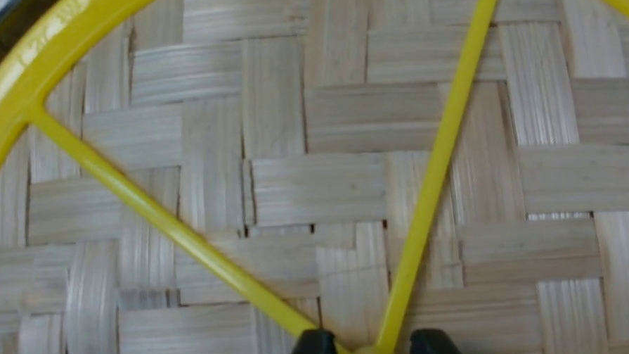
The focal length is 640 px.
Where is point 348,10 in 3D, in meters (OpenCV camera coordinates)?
(0.007, -0.035, 0.138)

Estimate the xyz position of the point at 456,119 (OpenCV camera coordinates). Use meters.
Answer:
(0.029, -0.012, 0.131)

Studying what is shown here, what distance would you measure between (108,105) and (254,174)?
0.035 m

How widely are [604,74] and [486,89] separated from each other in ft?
0.081

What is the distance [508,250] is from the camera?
0.408 ft

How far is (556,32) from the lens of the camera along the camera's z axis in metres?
0.134

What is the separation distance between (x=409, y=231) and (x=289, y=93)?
38 mm

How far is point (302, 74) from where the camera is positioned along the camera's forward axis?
13.5 cm

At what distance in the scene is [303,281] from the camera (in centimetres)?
12.5

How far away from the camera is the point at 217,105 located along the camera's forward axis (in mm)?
135

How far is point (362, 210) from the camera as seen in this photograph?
12.8 centimetres

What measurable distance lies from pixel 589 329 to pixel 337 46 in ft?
0.252

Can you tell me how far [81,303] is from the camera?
12.5 centimetres

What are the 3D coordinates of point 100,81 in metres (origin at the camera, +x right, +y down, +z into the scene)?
(-0.045, -0.020, 0.140)

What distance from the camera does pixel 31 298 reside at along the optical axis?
0.128 meters

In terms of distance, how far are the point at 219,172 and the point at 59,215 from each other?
0.110 ft

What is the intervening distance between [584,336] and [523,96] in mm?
50

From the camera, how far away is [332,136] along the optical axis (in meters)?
0.131
